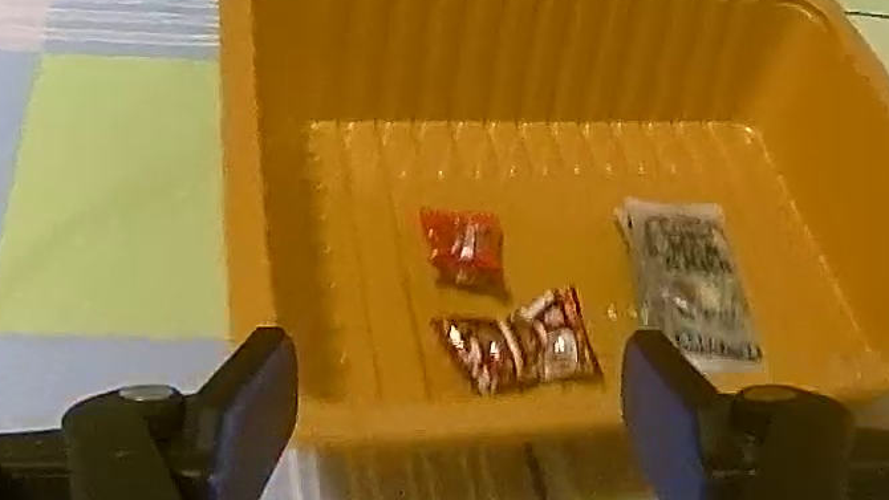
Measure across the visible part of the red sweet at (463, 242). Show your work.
Actual size ≈ 3.0 cm
Endpoints: (463, 211), (463, 292)
Size in pixels = 292 - 211 = 81 px
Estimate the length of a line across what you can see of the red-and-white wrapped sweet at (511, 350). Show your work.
Actual size ≈ 4.5 cm
Endpoints: (457, 365), (585, 331)
Size in pixels = √((585 - 457)² + (365 - 331)²) = 132 px
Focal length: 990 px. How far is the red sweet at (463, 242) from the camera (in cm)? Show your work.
Depth = focal length · actual size / size in pixels = 990 · 3.0 / 81 = 36.7 cm
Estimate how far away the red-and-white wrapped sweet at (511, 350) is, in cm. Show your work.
Depth = focal length · actual size / size in pixels = 990 · 4.5 / 132 = 33.8 cm
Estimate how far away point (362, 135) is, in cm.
40.0
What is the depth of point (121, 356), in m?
0.296
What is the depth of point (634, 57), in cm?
42.1
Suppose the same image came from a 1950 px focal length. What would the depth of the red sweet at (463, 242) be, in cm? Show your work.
Depth = focal length · actual size / size in pixels = 1950 · 3.0 / 81 = 72.2 cm
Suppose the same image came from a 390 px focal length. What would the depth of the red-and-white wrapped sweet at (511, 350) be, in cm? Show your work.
Depth = focal length · actual size / size in pixels = 390 · 4.5 / 132 = 13.3 cm
